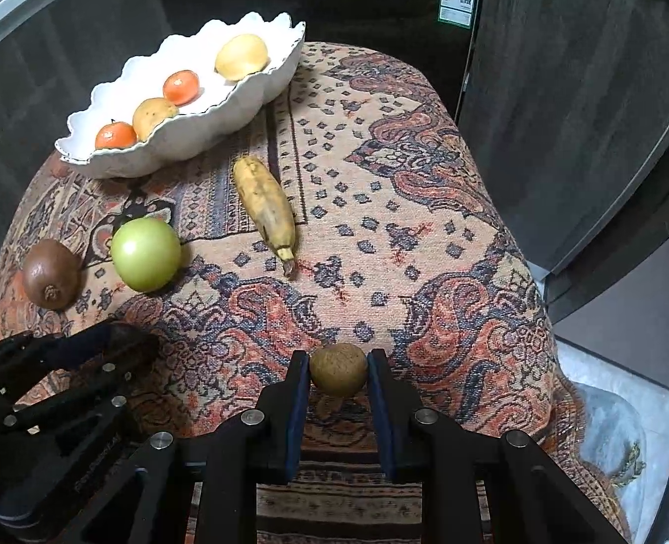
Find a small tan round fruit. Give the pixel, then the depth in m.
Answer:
(339, 370), 0.105 m

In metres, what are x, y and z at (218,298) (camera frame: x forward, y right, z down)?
(0.175, -0.070, 0.015)

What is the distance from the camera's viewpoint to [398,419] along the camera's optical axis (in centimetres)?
7.6

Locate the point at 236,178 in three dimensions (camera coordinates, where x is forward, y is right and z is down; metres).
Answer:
(0.192, -0.066, -0.063)

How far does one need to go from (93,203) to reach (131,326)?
0.567 ft

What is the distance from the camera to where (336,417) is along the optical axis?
0.137m

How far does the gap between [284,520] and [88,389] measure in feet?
0.364

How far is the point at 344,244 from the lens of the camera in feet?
0.600

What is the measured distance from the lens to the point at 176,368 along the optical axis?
15.5cm

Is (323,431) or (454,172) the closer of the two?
(323,431)

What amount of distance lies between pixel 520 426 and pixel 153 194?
12.32 inches

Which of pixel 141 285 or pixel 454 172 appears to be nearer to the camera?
pixel 141 285

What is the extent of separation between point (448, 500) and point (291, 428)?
4.4 centimetres

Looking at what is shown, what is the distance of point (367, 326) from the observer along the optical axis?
0.158 m

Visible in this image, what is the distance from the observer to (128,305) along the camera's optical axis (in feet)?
0.580

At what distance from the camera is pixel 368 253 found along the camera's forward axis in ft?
0.586

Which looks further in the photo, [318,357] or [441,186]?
[441,186]

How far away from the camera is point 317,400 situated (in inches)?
5.58
